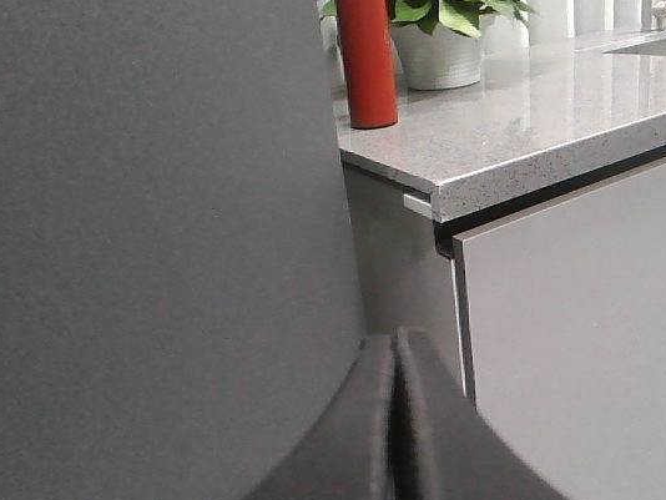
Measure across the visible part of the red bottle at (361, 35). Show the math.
Actual span ≈ 7.1 cm
Endpoints: (339, 38), (388, 32)
Span in the image = √((388 − 339)² + (38 − 32)²) = 49 px
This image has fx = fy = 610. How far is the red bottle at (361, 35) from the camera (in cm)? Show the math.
Depth = focal length × actual span / span in the image = 610 × 7.1 / 49 = 88.4 cm
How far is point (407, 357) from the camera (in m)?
0.10
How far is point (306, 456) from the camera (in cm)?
7.6
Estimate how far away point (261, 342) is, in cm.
59.2
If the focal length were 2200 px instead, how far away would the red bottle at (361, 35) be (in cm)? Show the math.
Depth = focal length × actual span / span in the image = 2200 × 7.1 / 49 = 318.8 cm
